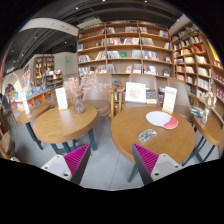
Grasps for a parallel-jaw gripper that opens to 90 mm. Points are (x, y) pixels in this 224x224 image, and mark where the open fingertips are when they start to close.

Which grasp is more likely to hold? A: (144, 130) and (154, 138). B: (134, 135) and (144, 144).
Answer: A

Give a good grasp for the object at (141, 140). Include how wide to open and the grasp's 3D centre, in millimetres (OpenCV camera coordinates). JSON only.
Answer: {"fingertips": [[141, 132], [152, 139]], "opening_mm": 82, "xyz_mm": [183, 127, 427]}

